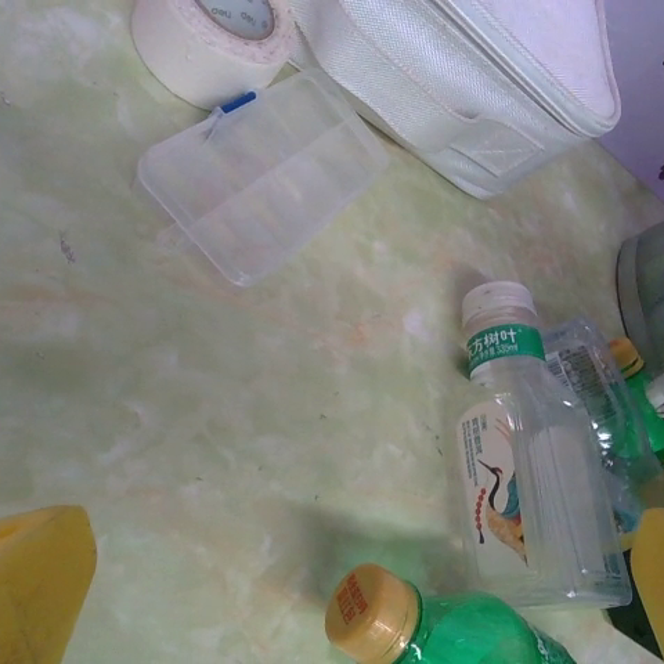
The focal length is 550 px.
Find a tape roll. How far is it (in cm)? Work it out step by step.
Location: (210, 42)
Edges: (139, 54), (291, 54)
Span in pixels = 291 − 139 = 152 px
Actual span ≈ 6.7 cm
Distance = focal length × actual span / span in pixels = 550 × 6.7 / 152 = 24.2 cm
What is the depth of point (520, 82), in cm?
28.2
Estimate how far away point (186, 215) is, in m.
0.214
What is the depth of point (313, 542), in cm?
21.8
